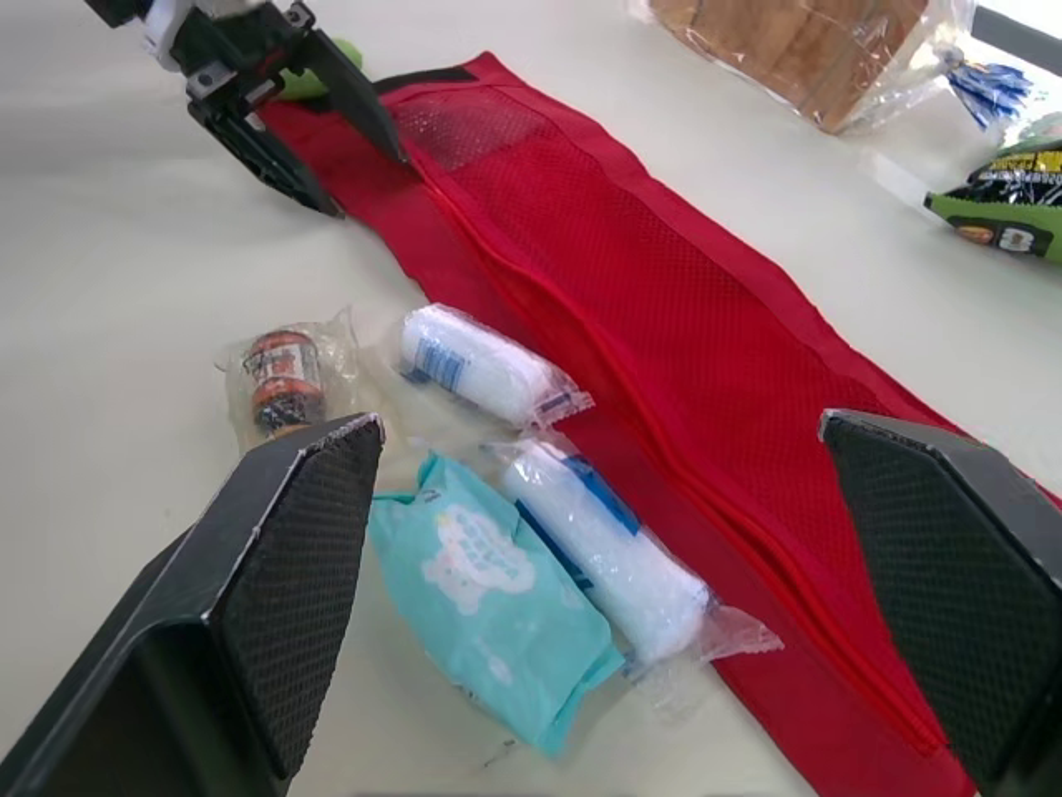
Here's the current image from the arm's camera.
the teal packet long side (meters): 0.09
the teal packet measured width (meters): 0.05
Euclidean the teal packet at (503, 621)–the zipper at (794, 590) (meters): 0.11
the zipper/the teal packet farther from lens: zipper
